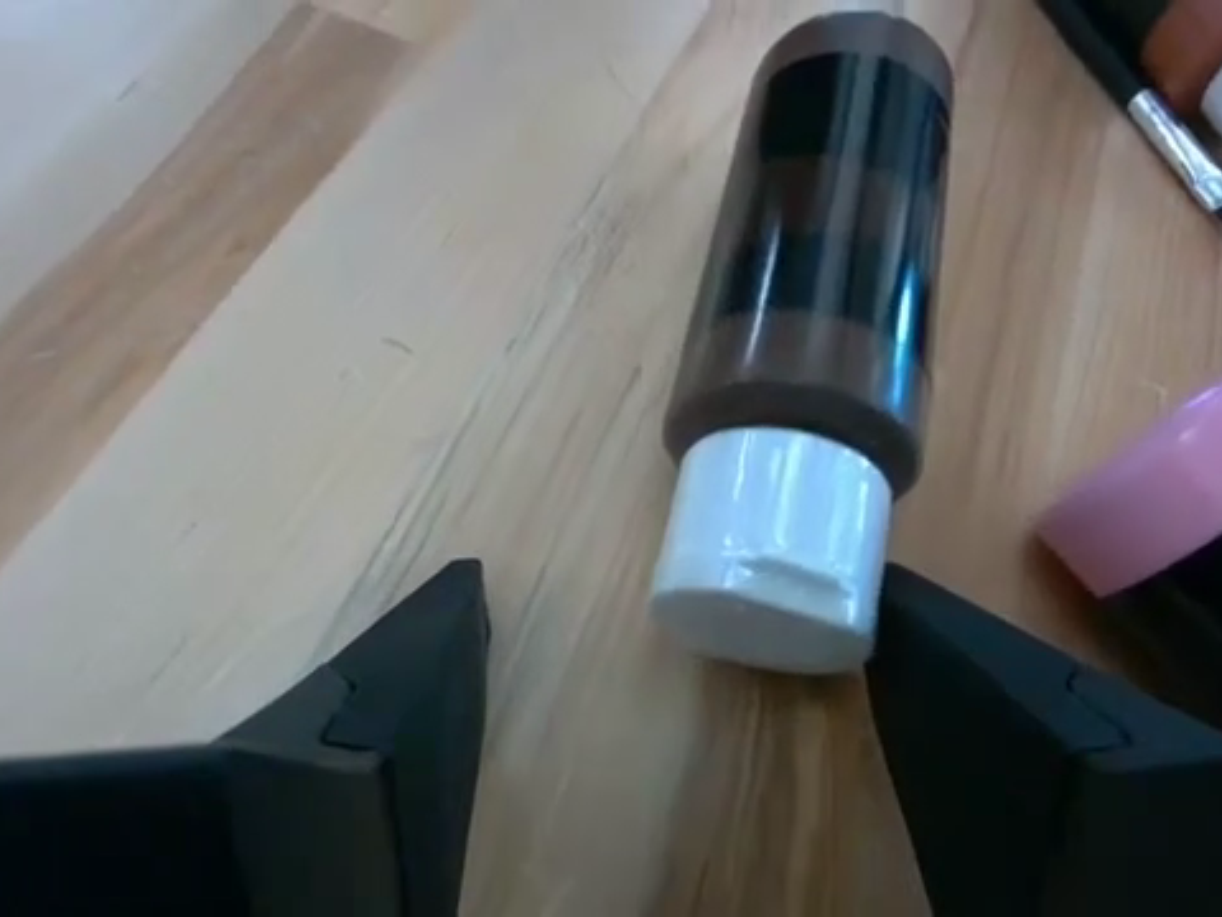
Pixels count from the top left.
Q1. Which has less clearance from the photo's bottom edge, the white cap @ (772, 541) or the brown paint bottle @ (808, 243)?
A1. The white cap

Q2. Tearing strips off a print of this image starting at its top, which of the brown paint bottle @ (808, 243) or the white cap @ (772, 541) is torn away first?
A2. The brown paint bottle

